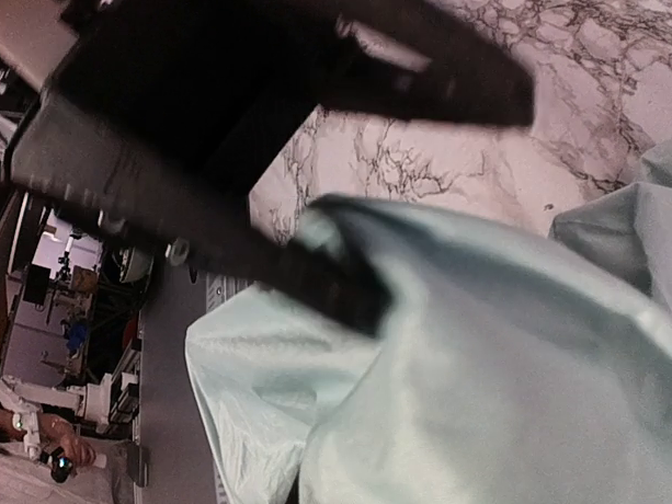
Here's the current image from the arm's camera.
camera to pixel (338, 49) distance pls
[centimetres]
9.5
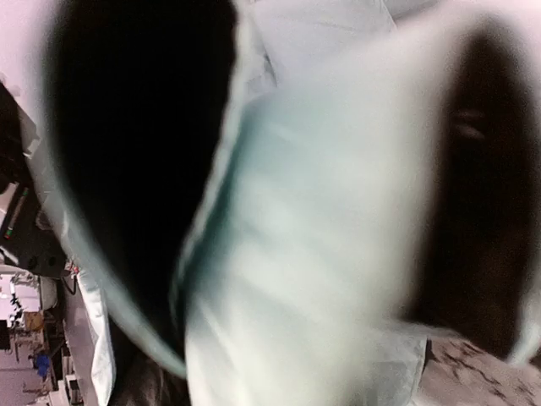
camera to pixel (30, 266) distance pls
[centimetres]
11.2
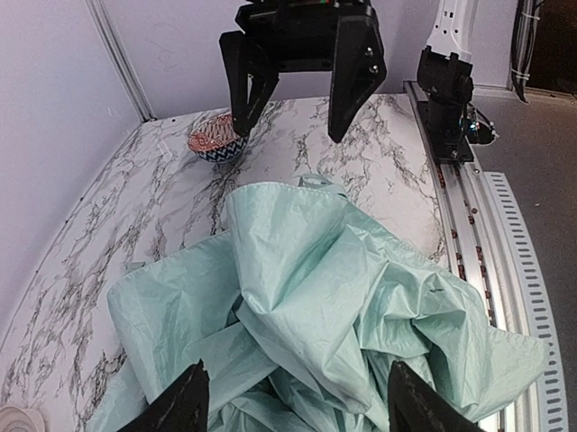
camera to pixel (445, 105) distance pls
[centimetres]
43.4
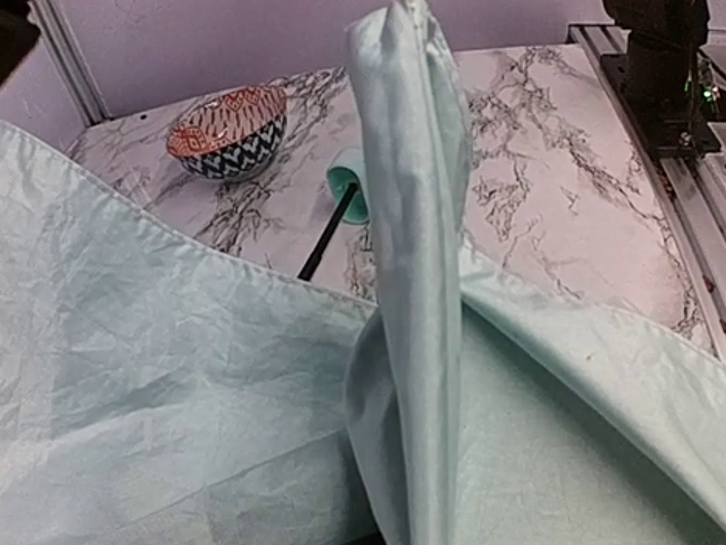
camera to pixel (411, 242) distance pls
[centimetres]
7.8
